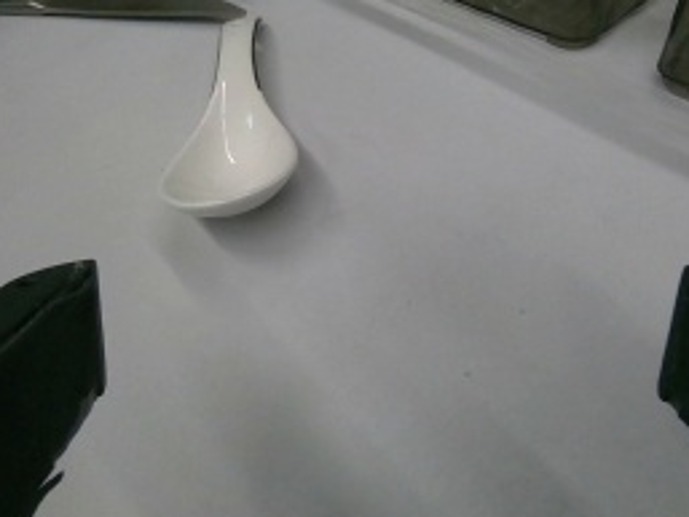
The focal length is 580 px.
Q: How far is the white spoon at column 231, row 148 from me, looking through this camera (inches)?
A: 7.5 inches from the camera.
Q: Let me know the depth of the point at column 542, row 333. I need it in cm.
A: Roughly 14.4 centimeters.
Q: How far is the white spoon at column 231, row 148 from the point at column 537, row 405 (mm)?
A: Just about 121 millimeters.
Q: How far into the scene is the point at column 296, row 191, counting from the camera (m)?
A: Looks like 0.186 meters.
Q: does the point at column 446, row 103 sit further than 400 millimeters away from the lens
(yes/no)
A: No.
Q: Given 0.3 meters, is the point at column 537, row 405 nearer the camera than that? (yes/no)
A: Yes.
